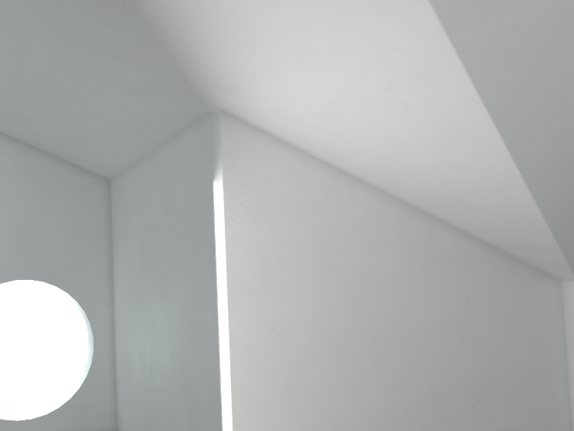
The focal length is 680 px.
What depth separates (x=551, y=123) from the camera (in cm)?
320

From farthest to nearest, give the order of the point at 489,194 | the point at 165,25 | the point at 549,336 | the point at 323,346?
1. the point at 549,336
2. the point at 323,346
3. the point at 489,194
4. the point at 165,25

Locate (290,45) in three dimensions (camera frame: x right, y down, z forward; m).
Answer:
(0.02, -0.74, 2.97)

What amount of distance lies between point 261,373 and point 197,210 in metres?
1.14

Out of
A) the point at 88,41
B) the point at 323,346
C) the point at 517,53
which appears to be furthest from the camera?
the point at 323,346

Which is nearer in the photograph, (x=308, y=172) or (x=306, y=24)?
(x=306, y=24)

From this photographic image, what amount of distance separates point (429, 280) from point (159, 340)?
2.16 metres

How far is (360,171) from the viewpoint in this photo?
4217 millimetres

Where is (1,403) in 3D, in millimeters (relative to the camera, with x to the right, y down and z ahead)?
(-3699, 2436, 8545)

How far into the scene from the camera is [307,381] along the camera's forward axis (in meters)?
4.10

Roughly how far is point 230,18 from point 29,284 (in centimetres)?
847

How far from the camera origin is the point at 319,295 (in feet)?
13.7

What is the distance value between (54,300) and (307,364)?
735cm

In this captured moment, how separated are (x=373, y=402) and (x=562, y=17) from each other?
2.58 meters

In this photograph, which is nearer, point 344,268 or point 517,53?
point 517,53

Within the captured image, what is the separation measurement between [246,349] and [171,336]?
3.93 ft

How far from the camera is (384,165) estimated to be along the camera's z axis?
3.98 m

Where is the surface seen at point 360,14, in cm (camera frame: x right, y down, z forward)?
(27, -75, 257)

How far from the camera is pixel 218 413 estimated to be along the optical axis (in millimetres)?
4069

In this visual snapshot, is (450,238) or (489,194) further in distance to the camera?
(450,238)

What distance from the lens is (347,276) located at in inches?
168

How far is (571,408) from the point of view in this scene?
499cm

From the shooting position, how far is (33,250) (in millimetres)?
6600
